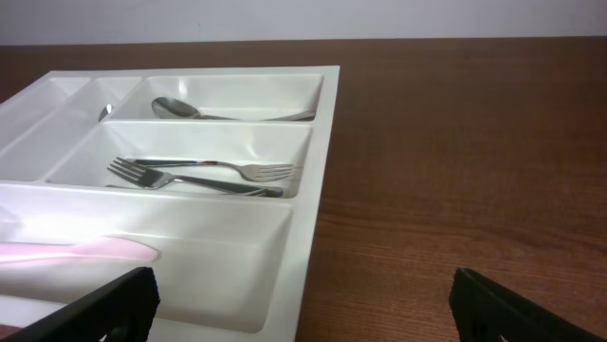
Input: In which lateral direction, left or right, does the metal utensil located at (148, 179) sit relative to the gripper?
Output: left
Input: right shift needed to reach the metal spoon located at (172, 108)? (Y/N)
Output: N
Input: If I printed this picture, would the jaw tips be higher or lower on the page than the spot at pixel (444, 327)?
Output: higher
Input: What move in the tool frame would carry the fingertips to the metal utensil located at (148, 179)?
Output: 16.7 cm left, then 7.6 cm down, then 22.7 cm forward
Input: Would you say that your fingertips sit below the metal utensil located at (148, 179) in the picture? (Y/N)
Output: Y
